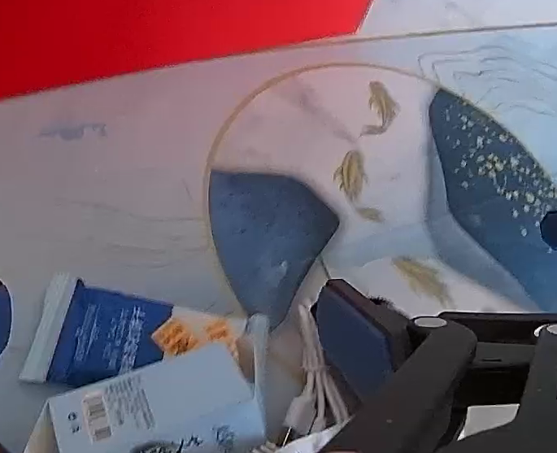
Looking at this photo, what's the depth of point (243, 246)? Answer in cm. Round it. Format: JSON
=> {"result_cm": 30}
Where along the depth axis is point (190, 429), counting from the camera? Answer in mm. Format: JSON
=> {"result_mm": 198}
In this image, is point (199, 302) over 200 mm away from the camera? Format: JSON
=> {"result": true}
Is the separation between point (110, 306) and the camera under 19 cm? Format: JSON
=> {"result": false}
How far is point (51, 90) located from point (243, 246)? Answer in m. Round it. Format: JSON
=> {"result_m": 0.14}
